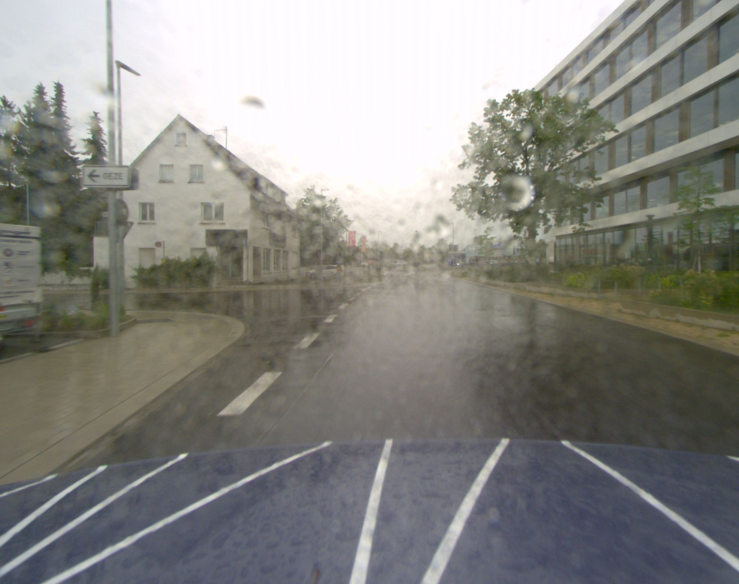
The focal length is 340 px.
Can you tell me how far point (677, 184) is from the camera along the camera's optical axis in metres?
26.6

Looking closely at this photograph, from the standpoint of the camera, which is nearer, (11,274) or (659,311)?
(11,274)

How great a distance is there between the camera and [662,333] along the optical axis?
25.1 feet

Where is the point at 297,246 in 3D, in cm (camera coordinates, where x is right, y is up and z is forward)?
(-767, 499, 3735)

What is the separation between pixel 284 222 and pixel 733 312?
102 feet

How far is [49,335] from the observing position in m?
7.63

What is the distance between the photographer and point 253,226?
24781 millimetres

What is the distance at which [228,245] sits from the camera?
24.3 m

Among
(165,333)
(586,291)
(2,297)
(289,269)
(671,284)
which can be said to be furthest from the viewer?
(289,269)

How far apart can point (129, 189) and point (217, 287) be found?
60.3 ft

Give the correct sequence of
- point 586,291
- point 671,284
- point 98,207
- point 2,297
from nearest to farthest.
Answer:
point 2,297
point 586,291
point 671,284
point 98,207

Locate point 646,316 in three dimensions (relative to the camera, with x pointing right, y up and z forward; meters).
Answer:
(7.62, -0.67, 9.03)

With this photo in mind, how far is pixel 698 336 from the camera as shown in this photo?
7.17 metres

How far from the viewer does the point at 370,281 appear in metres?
33.2

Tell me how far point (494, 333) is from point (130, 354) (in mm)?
7567

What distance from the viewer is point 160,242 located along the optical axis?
2375 cm

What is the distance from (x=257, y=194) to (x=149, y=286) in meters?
9.59

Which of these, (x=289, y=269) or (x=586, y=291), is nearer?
(x=586, y=291)

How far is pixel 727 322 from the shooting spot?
7.65m

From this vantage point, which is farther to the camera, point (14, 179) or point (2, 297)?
point (14, 179)

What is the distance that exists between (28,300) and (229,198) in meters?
19.1

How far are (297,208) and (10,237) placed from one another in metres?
40.9

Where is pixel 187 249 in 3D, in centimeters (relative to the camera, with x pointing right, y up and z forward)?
(-1261, 306, 2468)
